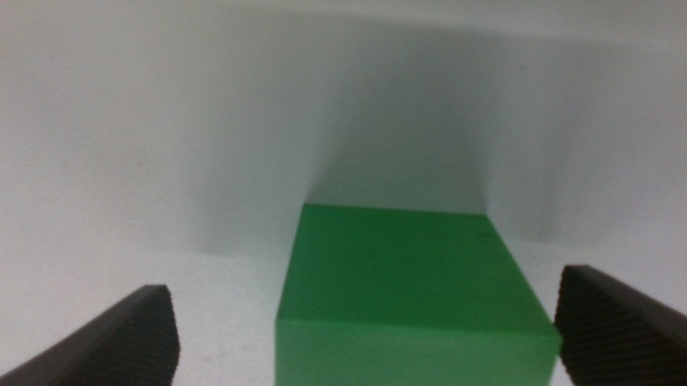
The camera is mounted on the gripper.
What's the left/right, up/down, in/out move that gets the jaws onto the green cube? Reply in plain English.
0.8 cm to the right, 1.7 cm up and 2.4 cm back from the fingertips.

